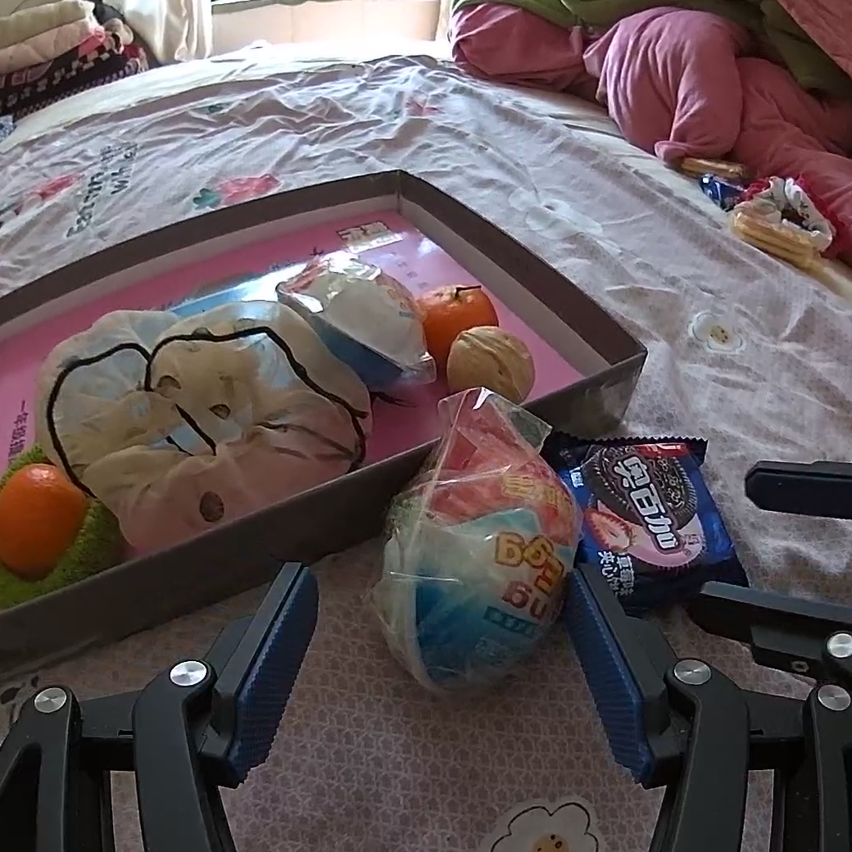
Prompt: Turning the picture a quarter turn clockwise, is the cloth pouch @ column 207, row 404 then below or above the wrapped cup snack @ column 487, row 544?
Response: Above.

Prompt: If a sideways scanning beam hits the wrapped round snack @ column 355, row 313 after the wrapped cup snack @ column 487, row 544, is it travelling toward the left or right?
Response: Left.

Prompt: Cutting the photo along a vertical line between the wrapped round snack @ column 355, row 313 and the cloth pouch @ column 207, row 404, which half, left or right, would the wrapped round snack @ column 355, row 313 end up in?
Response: Right.

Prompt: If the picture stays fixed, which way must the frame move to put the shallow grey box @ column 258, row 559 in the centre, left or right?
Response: Left.

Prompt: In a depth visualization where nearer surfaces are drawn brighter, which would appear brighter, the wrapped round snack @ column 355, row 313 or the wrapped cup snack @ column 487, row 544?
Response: The wrapped cup snack.

